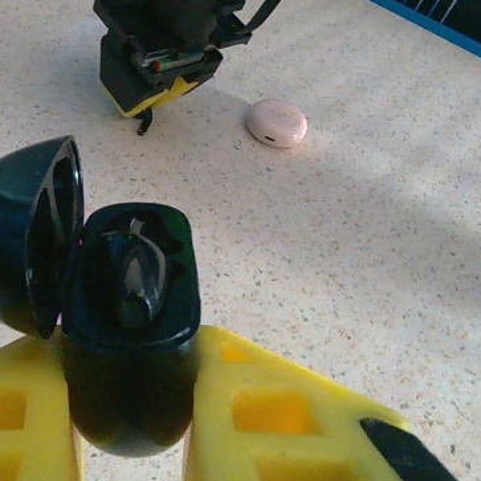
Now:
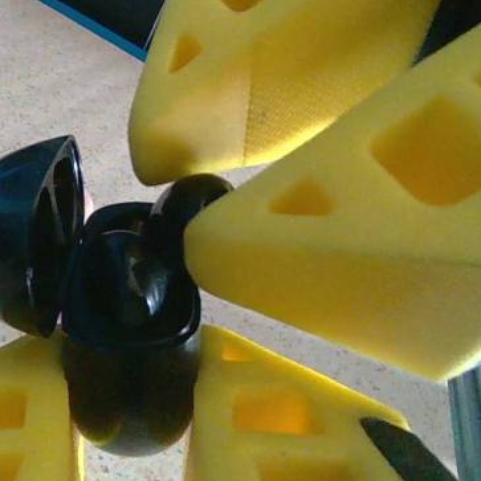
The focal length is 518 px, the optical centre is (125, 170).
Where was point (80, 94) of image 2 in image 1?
[299, 31]
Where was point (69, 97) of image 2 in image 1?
[289, 34]
